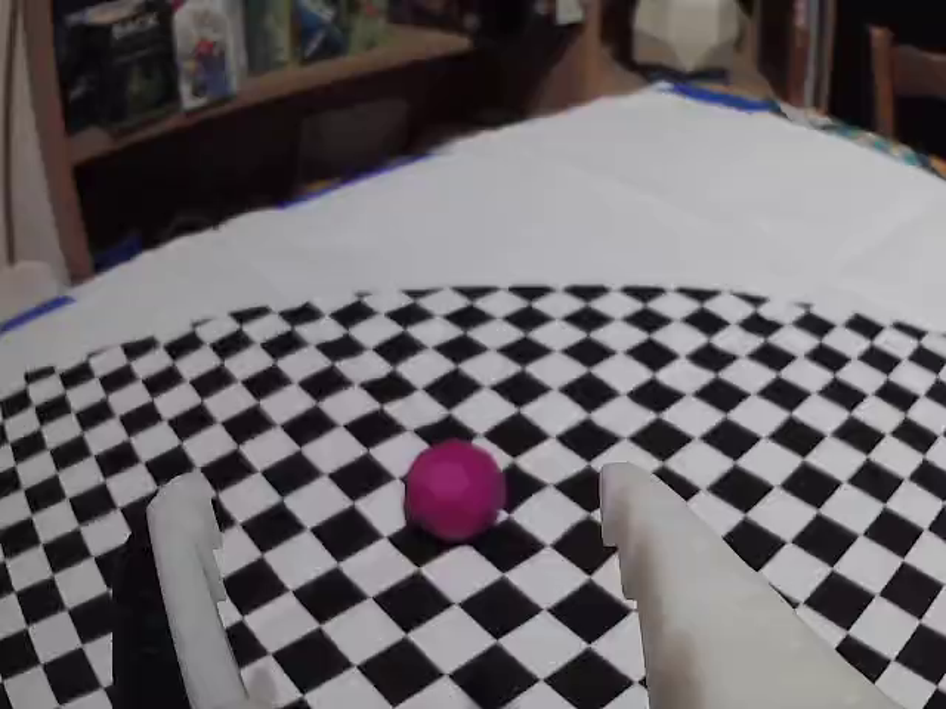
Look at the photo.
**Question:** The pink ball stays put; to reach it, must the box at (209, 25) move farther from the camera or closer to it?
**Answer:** closer

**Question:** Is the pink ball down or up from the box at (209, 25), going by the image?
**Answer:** down

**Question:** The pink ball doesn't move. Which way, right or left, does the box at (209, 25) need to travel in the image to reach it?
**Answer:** right

